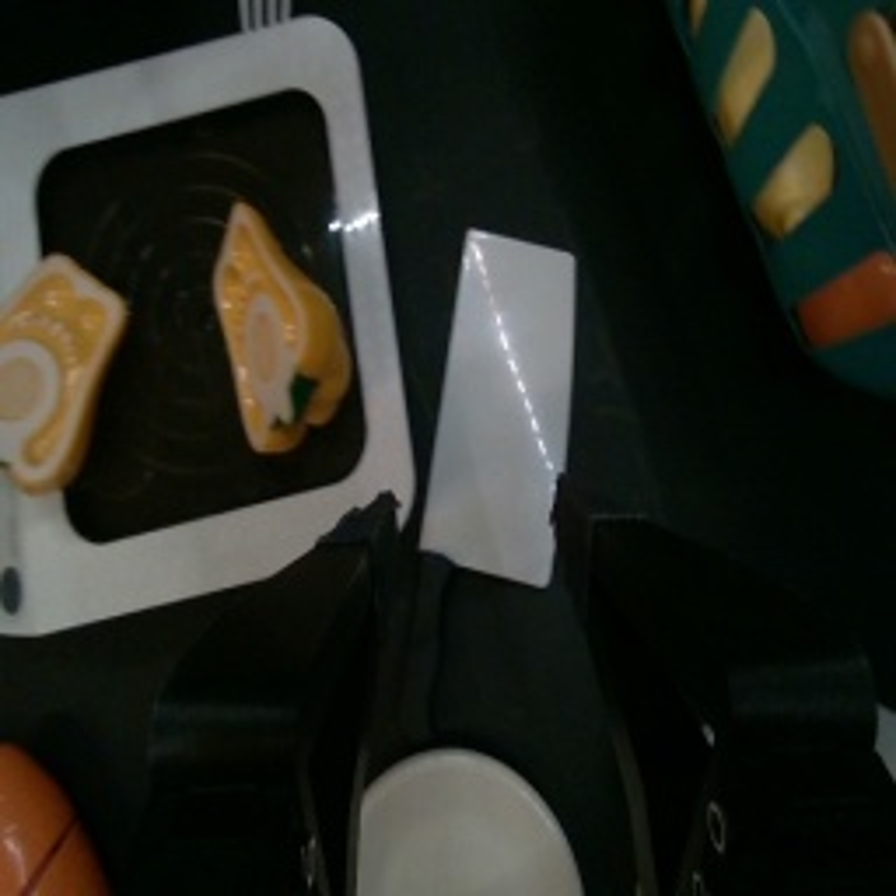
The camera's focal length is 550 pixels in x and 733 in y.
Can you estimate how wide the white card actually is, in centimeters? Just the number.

4.7

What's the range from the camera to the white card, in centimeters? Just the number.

20.8

